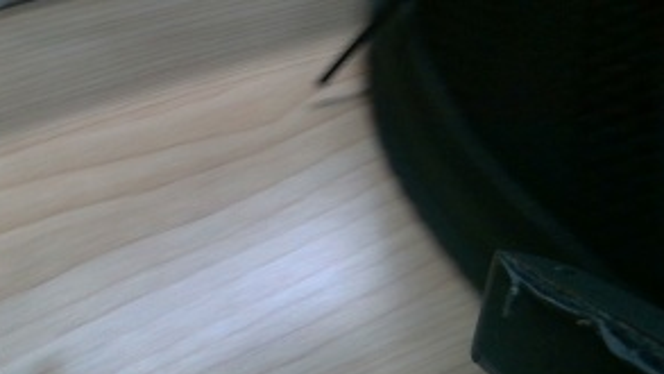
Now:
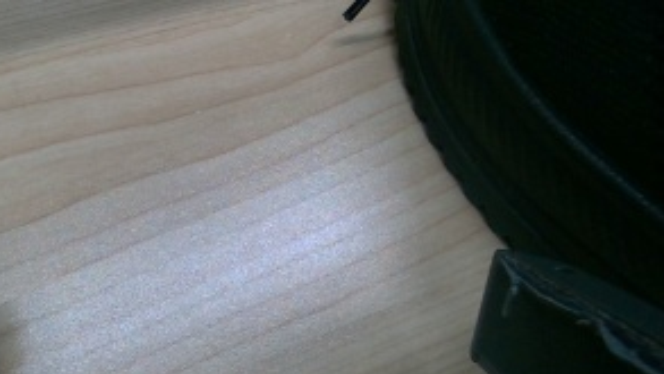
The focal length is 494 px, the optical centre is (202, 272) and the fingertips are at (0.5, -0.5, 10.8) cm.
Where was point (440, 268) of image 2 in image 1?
[411, 317]
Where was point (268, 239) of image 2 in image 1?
[247, 294]
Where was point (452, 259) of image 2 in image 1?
[423, 307]
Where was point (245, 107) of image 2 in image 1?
[228, 171]
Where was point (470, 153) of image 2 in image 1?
[438, 206]
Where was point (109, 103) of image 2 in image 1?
[105, 174]
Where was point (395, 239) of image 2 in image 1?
[364, 291]
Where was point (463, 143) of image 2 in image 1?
[432, 195]
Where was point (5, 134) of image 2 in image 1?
[14, 208]
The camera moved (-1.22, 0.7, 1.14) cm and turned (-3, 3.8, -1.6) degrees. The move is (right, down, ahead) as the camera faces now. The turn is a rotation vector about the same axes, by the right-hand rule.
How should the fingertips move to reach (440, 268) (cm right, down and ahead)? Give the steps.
Same point in image 1: (411, 317)
Lens distortion: small
With the camera's turn undone = (411, 317) rotated by (3, -3.8, 1.6) degrees = (372, 295)
Parallax in x = 372 - 440 = -68 px
Pixels from centre = 372 - 202 = 170 px
Depth = (focal length · move right - pixels from centre · move ahead) / parallax = (494 · (-1.22) - 170 · 1.14) / (-68) = (-602.68 - 193.8) / (-68) = -796.48 / (-68) = 11.7 cm
Right of the camera = (x - centre x) · depth / focal length = (440 - 202) · 11.7 / 494 = 5.6 cm
Down from the camera = (y - centre y) · depth / focal length = (268 - 272) · 11.7 / 494 = -0.1 cm
From the fingertips = (right, down, depth) - fingertips = (5.6, -0.1, 11.7) - (0.5, -0.5, 10.8) = (5.1, 0.4, 0.9) cm
If I closed now, would that point be between the fingertips? no
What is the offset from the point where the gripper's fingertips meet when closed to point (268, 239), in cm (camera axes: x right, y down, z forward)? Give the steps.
Same point in image 1: (247, 294)
Lens distortion: small
With the camera's turn undone = (247, 294) rotated by (3, -3.8, 1.6) degrees = (214, 269)
Parallax in x = 214 - 268 = -54 px
Pixels from centre = 214 - 202 = 12 px
Depth = (focal length · move right - pixels from centre · move ahead) / parallax = (494 · (-1.22) - 12 · 1.14) / (-54) = (-602.68 - 13.68) / (-54) = -616.36 / (-54) = 11.4 cm
Right of the camera = (x - centre x) · depth / focal length = (268 - 202) · 11.4 / 494 = 1.5 cm
Down from the camera = (y - centre y) · depth / focal length = (239 - 272) · 11.4 / 494 = -0.8 cm
From the fingertips = (right, down, depth) - fingertips = (1.5, -0.8, 11.4) - (0.5, -0.5, 10.8) = (1.0, -0.3, 0.6) cm
If I closed now, would that point be between the fingertips? maybe
